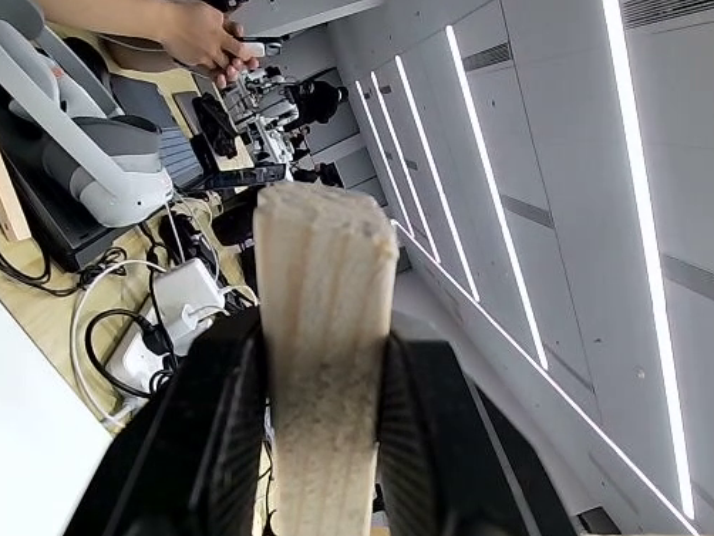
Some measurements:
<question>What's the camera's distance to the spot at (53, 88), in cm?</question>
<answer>43.2 cm</answer>
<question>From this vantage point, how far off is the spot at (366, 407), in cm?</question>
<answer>8.3 cm</answer>
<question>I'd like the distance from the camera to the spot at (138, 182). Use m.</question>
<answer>0.471 m</answer>
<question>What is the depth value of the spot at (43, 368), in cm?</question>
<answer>35.4 cm</answer>
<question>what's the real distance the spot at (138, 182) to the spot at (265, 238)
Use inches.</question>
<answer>18.4 in</answer>
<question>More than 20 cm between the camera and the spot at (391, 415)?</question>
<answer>no</answer>
